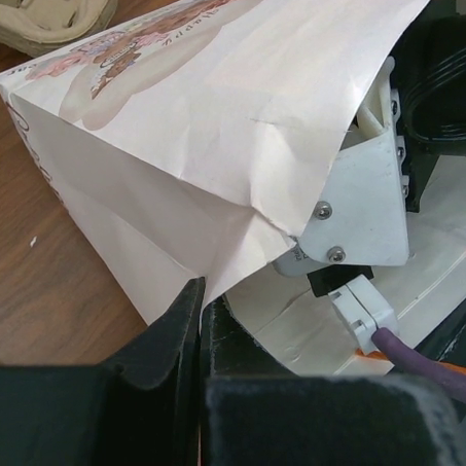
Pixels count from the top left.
**Question:** How far forward until the jaws are level with the paper bag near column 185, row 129 in inches?
**Answer:** about 1.0 inches

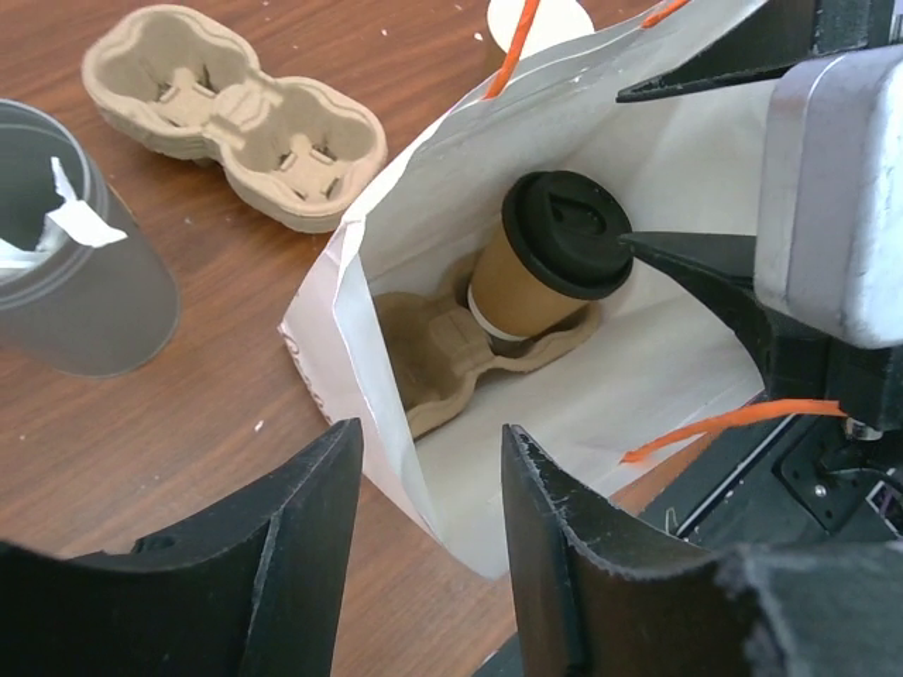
**Question:** How far forward until the jaws are level with the grey tumbler in inches?
**Answer:** about 5.4 inches

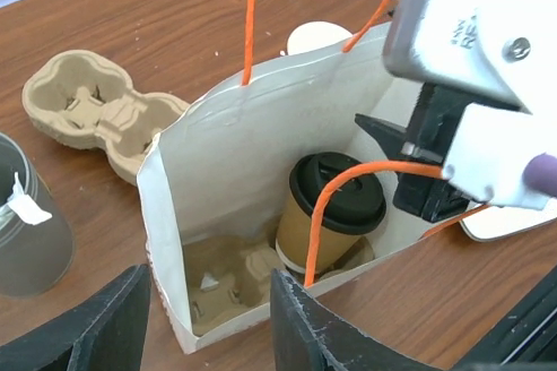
**Question:** How far forward until the jaws are level with the paper bag near column 215, row 171 in inches?
**Answer:** about 6.9 inches

